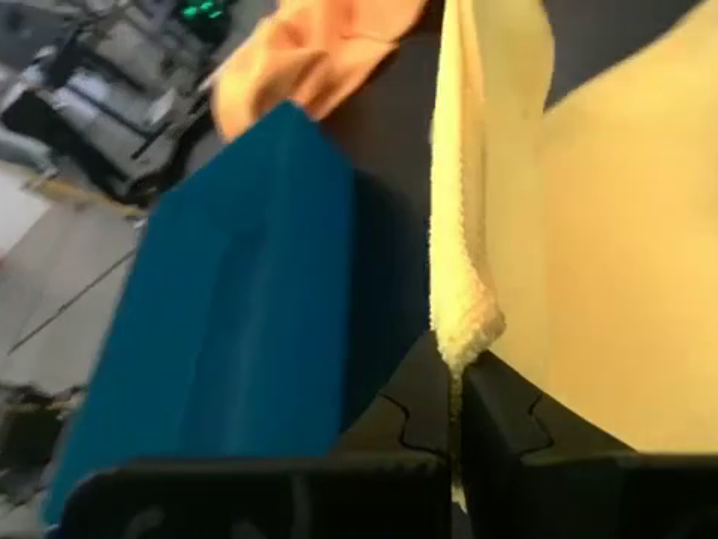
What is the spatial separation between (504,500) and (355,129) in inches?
14.29

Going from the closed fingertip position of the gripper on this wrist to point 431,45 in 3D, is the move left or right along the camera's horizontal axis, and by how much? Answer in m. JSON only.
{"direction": "right", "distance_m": 0.037}

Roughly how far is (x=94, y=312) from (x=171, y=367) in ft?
10.385

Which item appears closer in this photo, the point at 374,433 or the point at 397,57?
the point at 374,433

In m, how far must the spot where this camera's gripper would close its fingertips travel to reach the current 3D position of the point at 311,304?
0.183

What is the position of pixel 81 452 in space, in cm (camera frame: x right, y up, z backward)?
(-18.1, -12.0, -33.1)

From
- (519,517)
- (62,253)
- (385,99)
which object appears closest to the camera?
(519,517)

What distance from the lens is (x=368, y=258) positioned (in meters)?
0.319

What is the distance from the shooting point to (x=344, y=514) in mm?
36

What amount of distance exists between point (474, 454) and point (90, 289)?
376.0cm

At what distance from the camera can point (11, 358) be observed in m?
3.689

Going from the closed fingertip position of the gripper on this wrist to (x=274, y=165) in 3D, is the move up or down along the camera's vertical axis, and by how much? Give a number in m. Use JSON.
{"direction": "up", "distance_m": 0.106}

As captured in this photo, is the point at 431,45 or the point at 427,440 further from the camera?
the point at 431,45

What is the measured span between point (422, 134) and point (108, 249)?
3.619 meters

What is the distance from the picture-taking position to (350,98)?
1.385 ft

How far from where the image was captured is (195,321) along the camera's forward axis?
0.424 meters

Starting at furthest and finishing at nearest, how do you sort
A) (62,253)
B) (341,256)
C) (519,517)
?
1. (62,253)
2. (341,256)
3. (519,517)

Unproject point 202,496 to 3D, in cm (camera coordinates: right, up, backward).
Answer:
(-1.1, -1.7, -3.6)

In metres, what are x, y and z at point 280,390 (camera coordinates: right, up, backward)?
(-0.039, -0.061, -0.250)

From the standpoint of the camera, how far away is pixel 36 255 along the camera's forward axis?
165.74 inches

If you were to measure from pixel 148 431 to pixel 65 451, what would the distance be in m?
0.052

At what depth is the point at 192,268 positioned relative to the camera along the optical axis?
17.36 inches

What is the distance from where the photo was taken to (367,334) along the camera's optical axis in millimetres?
289

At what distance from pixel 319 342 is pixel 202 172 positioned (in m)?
0.210

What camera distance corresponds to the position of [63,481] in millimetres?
319

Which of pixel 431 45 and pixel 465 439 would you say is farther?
pixel 431 45

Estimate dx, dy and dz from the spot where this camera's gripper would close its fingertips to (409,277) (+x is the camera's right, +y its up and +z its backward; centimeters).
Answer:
(1.0, 1.5, -18.0)
